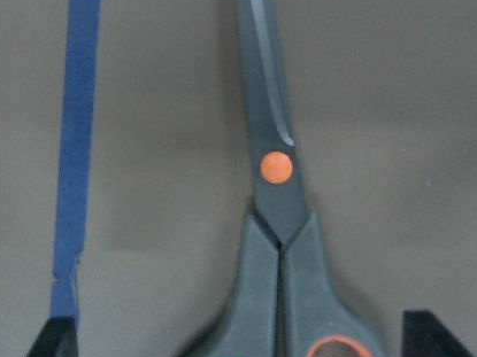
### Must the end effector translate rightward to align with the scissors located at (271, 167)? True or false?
True.

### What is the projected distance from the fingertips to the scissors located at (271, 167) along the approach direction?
1.2 centimetres.

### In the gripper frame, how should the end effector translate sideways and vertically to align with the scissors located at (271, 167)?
1.2 centimetres right, 4.6 centimetres up.

